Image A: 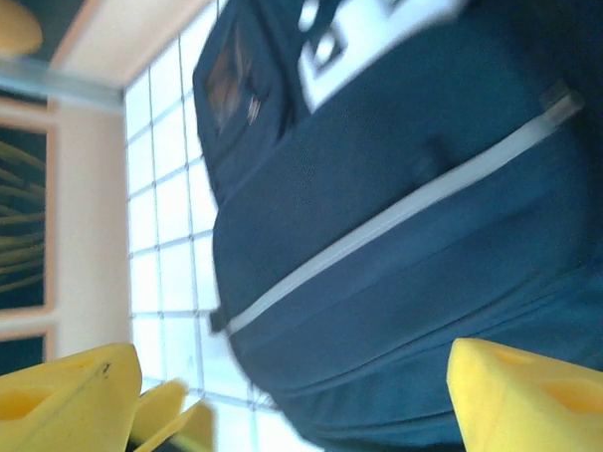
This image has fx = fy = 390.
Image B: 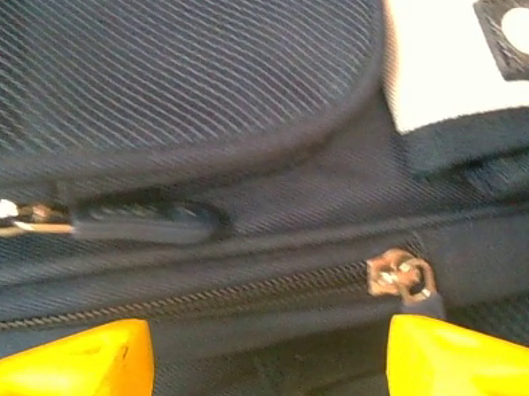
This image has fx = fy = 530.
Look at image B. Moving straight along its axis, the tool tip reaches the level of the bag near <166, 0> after 62 mm.
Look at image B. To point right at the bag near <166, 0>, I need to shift 25 mm left and 48 mm up.
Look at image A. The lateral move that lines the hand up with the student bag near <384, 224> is 50 mm right.
